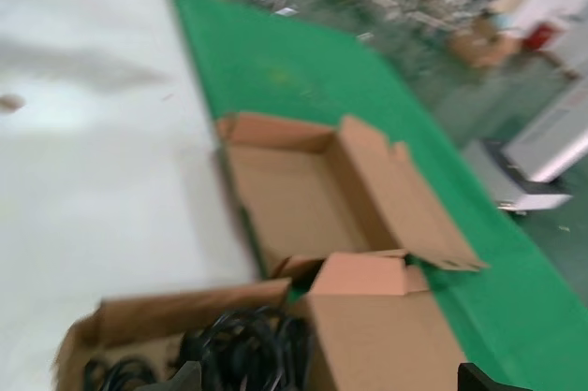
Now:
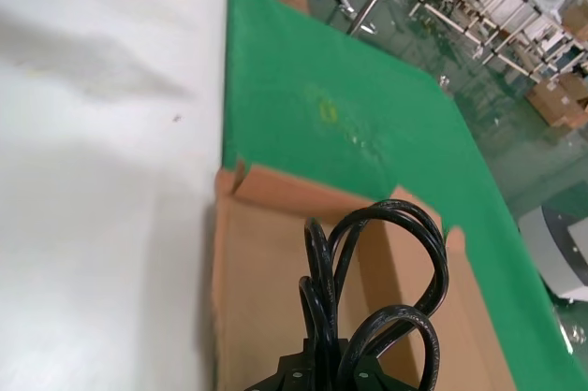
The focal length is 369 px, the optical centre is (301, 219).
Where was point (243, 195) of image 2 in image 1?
[237, 138]
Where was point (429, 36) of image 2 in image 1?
[345, 7]
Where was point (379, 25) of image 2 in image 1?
[301, 5]
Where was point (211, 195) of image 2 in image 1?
[211, 145]
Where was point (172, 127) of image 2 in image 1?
[166, 104]
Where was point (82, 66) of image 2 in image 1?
[84, 71]
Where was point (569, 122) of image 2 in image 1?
[488, 61]
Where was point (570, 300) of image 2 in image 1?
[524, 213]
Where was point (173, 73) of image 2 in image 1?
[152, 65]
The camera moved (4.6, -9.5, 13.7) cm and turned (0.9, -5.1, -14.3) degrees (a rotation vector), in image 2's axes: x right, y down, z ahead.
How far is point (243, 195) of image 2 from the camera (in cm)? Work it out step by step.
Match in image 1: (237, 138)
Lens distortion: small
Without the rotation = (237, 138) rotated by (-0.9, 5.1, 14.3) degrees = (291, 136)
Parallax in y = 136 - 195 = -59 px
Pixels from centre = 136 - 219 = -83 px
Depth = (focal length * move down - pixels from centre * move ahead) / parallax = (369 * (-9.5) - (-83) * 13.7) / (-59) = (-3505.5 - (-1137.1)) / (-59) = -2368.4 / (-59) = 40.1 cm
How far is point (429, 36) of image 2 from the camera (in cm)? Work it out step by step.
Match in image 1: (345, 7)
Lens distortion: small
Without the rotation = (345, 7) rotated by (-0.9, 5.1, 14.3) degrees = (429, 32)
Parallax in y = 32 - 36 = -4 px, too small to triangulate
Depth ≈ 376.7 cm
